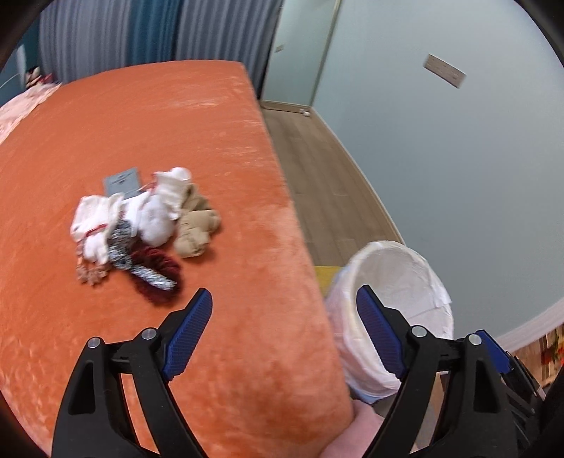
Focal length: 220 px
Q: Is the surface at column 401, row 369 less than 1 inch away from where the picture was taken? Yes or no?
A: No.
Q: Depth to the surface at column 348, row 82, please. Use a full sentence.
A: By my estimate, the surface at column 348, row 82 is 51.5 inches from the camera.
Q: Tell me how far into the scene the surface at column 326, row 58 sits, measured from the camera. Use a full sentence.
A: The photo places the surface at column 326, row 58 at a depth of 58.8 inches.
Q: am i right that the surface at column 208, row 156 is further from camera than the surface at column 300, row 354
Yes or no?
A: Yes.
Q: Which is farther away in this picture, the surface at column 343, row 155 or the surface at column 106, row 205? Use a full sentence.
A: Given the surface at column 343, row 155 and the surface at column 106, row 205, the farther one from the lens is the surface at column 343, row 155.
Q: I'm wondering how far the surface at column 208, row 156 is from the surface at column 300, row 354. Use a full sentence.
A: A string stretched from the surface at column 300, row 354 to the surface at column 208, row 156 would measure 15.6 inches.
